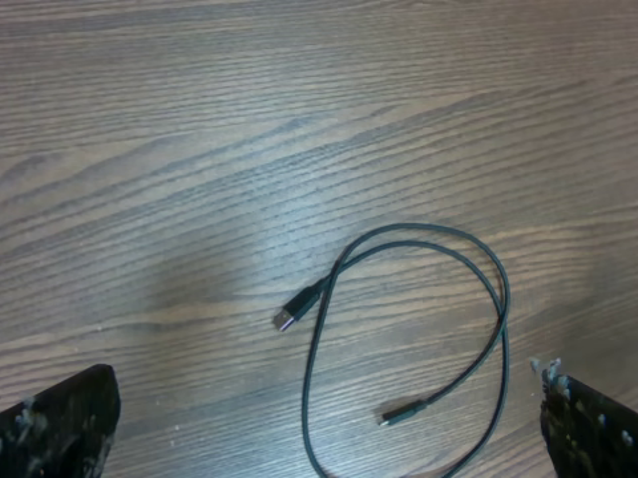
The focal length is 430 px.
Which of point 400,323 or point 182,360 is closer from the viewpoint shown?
point 182,360

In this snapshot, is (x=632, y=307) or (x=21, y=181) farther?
(x=632, y=307)

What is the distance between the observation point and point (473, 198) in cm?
35.5

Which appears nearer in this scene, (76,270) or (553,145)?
(76,270)

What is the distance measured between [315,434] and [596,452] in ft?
0.909

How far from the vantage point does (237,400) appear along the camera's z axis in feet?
1.036

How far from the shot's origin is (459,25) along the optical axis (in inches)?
14.12

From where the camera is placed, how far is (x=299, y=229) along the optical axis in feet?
1.077

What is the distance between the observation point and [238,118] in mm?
323

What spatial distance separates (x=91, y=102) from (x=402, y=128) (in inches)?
9.01

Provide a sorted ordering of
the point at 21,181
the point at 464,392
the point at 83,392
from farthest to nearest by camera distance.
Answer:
1. the point at 464,392
2. the point at 21,181
3. the point at 83,392

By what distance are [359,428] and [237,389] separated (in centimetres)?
9.9

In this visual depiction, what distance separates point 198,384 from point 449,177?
251mm

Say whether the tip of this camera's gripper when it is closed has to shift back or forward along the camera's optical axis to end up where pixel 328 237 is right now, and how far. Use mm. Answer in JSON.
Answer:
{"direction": "forward", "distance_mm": 237}

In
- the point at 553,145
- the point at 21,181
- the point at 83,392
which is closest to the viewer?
the point at 83,392

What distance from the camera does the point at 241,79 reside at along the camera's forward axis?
0.325m

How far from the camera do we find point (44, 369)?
294 millimetres

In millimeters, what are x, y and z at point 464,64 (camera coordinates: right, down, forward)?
(123, -147, 358)

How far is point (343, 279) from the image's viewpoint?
1.092 feet

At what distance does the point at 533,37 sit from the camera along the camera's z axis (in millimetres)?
371

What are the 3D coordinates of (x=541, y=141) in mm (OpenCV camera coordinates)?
(195, -86, 368)

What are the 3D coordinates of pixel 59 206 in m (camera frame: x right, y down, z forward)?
(-0.176, -0.022, 0.300)

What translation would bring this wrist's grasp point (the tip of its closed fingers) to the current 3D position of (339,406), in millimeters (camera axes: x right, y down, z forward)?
(12, 95, 234)

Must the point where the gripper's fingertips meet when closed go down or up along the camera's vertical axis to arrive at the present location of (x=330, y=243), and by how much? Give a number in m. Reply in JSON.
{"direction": "up", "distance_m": 0.030}

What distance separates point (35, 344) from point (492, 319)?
339 millimetres

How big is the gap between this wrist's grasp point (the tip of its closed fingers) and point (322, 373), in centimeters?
24.2

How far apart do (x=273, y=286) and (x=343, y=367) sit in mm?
83
